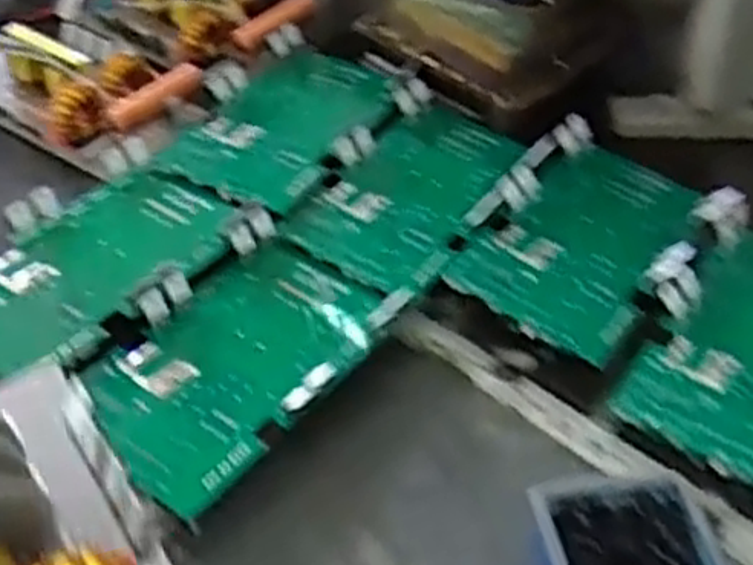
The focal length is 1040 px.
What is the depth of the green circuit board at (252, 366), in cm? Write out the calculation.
Endpoints: (140, 492), (356, 284)
Physical size ≈ 19.8 cm
Size in the image = sqrt((356 - 140)^2 + (492 - 284)^2) = 300 px
Distance = focal length * physical size / size in the image = 1040 * 19.8 / 300 = 68.6 cm
